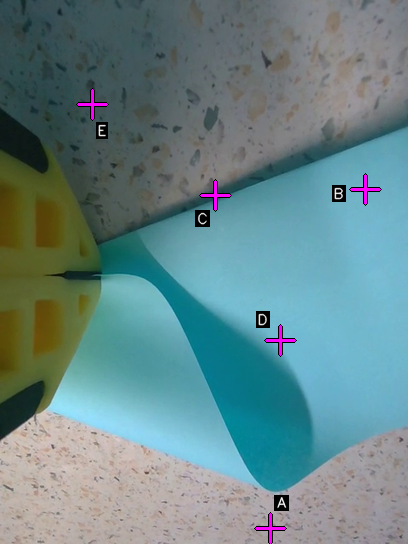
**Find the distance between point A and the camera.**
Roughly 15.1 cm

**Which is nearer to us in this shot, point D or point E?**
Point E

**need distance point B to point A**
Roughly 15.6 cm

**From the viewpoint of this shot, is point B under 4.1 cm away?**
No

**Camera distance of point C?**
Roughly 8.3 cm

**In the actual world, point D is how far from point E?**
Roughly 8.0 cm

